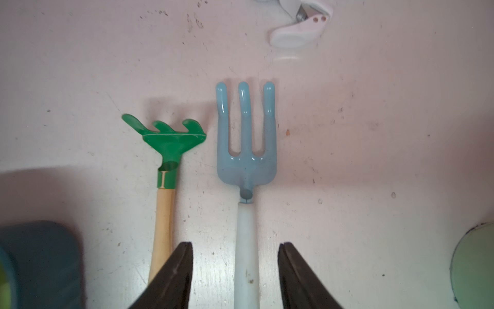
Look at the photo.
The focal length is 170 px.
How far do the arm's fingertips sit from the pale wooden handle @ (165, 198)?
Answer:
~106 millimetres
sideways move needed to align with the pale blue hand fork @ (246, 171)?
Answer:
right 5 millimetres
How deep is the pale blue hand fork @ (246, 171) relative to the fingertips, in the gripper's pointing direction?
Answer:
~92 millimetres
